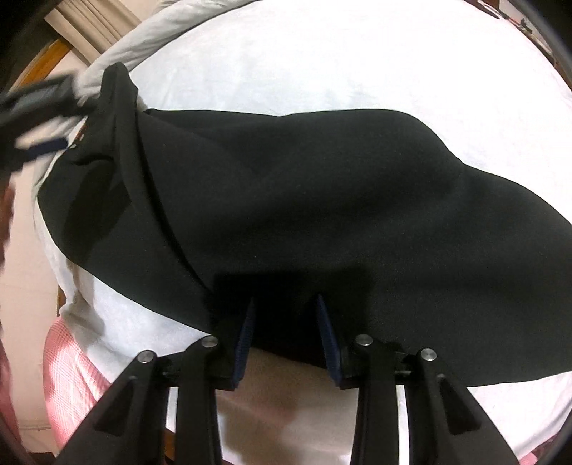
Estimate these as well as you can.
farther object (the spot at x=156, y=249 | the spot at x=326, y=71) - the spot at x=326, y=71
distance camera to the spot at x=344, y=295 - 121 mm
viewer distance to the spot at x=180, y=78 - 250 mm
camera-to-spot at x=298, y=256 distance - 129 mm
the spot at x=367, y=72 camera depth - 169 mm
